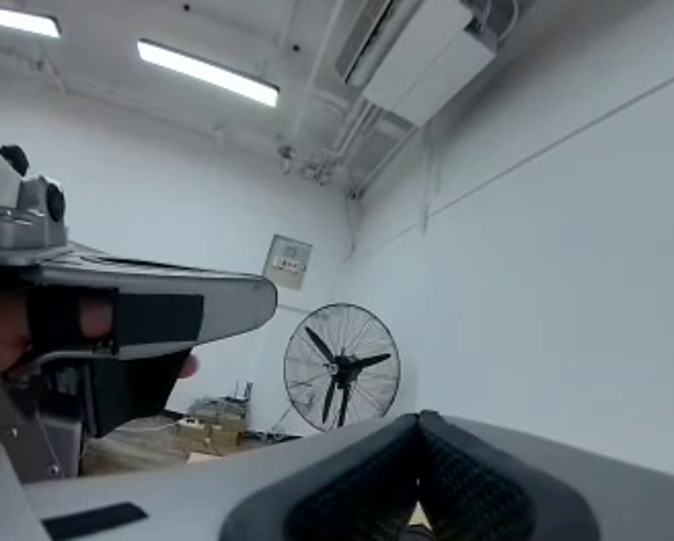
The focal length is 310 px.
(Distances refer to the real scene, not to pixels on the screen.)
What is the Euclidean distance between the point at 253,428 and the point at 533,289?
3.04 m
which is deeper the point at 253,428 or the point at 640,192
the point at 253,428
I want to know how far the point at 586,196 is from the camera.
0.80 m
